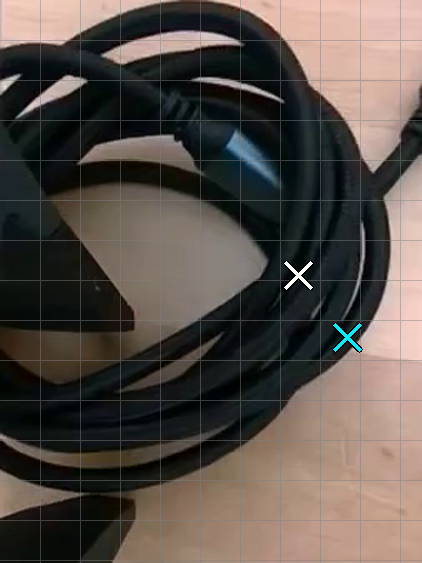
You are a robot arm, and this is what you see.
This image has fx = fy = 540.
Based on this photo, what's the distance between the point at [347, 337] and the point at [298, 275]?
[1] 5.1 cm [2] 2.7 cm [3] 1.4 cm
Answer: 3
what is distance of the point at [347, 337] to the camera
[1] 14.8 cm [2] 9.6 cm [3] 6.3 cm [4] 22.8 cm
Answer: 2
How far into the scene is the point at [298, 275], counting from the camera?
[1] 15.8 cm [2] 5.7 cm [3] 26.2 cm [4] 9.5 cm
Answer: 4
